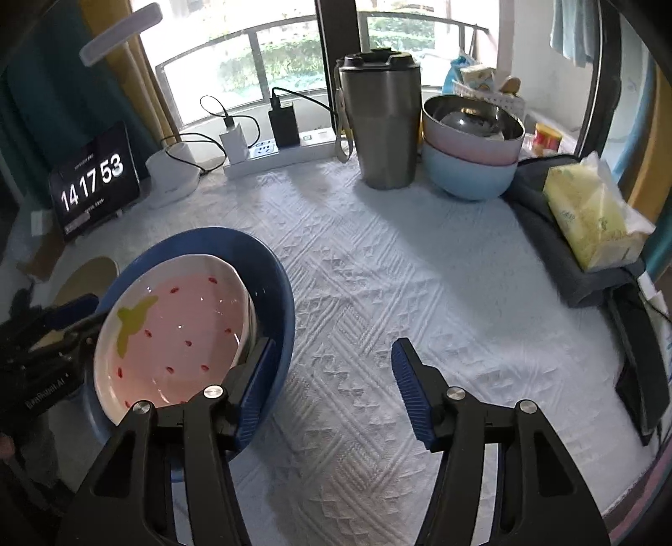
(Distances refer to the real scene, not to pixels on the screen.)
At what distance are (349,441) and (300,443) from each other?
0.109 ft

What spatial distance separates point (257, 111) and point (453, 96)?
5.835 feet

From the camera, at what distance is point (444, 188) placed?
10.36 inches

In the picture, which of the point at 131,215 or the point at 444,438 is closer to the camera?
the point at 444,438

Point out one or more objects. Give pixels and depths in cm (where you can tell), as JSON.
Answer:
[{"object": "tissue pack", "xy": [592, 219]}, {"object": "blue plate", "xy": [277, 294], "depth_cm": 13.4}, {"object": "steel tumbler", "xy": [382, 122], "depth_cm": 23.1}]

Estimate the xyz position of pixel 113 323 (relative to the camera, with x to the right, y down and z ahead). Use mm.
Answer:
(-154, 35, 131)

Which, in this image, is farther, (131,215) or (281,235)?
(131,215)

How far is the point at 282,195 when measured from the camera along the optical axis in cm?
32.3

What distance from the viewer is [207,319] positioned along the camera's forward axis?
0.529ft

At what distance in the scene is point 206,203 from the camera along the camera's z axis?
340 millimetres

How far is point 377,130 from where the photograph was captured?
0.791ft

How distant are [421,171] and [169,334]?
1.118 ft

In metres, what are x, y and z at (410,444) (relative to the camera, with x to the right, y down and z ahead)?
(0.051, 0.111, 0.136)

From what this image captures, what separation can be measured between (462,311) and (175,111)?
228.7cm

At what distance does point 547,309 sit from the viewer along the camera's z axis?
0.172 m

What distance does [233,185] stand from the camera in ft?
1.178

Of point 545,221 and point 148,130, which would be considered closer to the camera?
point 545,221

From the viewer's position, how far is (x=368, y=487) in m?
0.122
